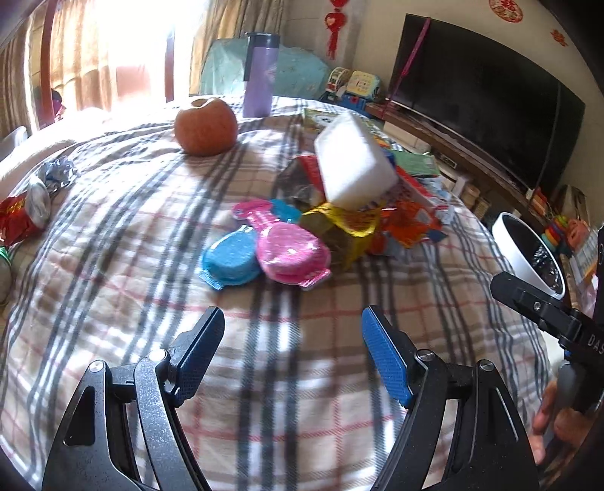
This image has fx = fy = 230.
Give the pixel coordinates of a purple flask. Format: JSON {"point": [261, 76]}
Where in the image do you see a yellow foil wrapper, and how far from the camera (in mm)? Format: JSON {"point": [339, 230], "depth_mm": 158}
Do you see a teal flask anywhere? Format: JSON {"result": false}
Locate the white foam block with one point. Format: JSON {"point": [350, 162]}
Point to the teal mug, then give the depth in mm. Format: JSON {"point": null, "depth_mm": null}
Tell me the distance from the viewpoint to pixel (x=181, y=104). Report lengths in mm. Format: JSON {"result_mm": 485}
